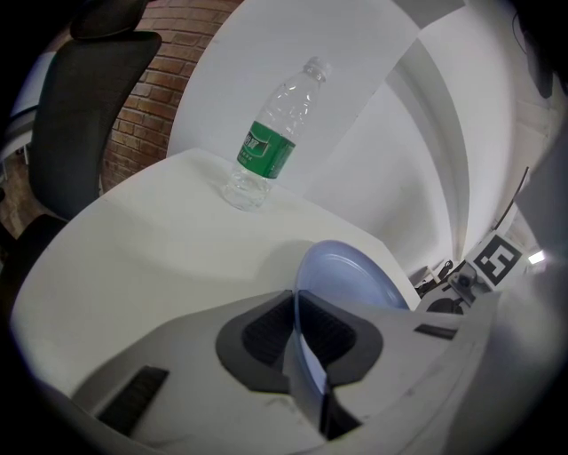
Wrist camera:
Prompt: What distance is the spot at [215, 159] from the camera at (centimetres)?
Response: 28.3cm.

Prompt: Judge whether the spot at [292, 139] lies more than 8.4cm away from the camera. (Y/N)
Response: Y.

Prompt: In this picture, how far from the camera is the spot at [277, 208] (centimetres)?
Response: 27.2cm.

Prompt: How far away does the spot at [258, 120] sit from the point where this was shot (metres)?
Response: 0.136m.

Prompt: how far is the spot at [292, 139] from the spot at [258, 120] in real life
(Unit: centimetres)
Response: 4.8cm.

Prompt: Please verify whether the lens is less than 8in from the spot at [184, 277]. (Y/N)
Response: Y.

